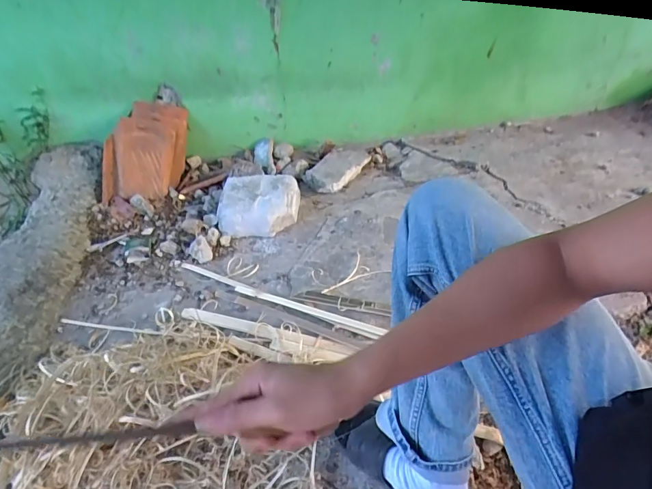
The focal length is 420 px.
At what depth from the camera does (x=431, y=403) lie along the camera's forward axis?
0.573 meters

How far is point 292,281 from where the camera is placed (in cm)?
111.7

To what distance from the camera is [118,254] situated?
49.78 inches

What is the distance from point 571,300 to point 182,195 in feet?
4.211

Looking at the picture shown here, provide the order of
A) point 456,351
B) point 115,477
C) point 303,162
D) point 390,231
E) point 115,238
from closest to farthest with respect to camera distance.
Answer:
point 456,351, point 115,477, point 390,231, point 115,238, point 303,162

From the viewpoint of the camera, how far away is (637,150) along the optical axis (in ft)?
4.366

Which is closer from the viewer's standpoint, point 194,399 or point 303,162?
point 194,399

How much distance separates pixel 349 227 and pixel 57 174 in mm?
1042

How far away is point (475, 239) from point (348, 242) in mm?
735

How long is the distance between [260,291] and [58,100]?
43.92 inches

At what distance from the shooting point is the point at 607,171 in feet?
4.195

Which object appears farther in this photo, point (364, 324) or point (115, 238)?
point (115, 238)

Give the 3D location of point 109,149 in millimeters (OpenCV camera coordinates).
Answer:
(-728, -321, 1409)

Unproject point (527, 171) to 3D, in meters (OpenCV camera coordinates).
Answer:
(0.634, -0.232, 1.320)

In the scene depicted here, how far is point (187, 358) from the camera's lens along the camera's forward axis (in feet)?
2.734

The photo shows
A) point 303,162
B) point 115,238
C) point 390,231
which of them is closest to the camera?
point 390,231

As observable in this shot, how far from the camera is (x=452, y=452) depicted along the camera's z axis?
57.0cm

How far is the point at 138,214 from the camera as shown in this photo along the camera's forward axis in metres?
1.391

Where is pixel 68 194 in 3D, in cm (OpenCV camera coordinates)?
(-85.9, -16.8, 139.9)

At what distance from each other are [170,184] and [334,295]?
77.6 centimetres

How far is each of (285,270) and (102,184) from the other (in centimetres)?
75.3

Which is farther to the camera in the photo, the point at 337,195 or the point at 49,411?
the point at 337,195

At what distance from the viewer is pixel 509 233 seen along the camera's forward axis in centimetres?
47.8
